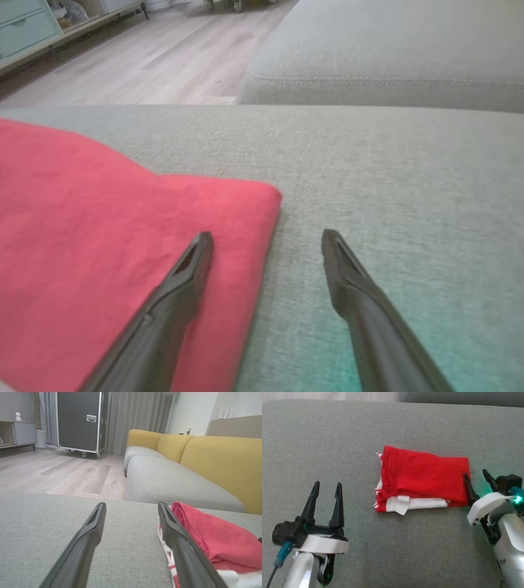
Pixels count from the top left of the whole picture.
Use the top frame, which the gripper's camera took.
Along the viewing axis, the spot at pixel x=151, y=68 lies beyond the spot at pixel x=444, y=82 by 1.205 meters.
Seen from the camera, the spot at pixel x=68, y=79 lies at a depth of 1.639 meters.
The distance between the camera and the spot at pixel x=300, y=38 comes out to 0.463 meters.
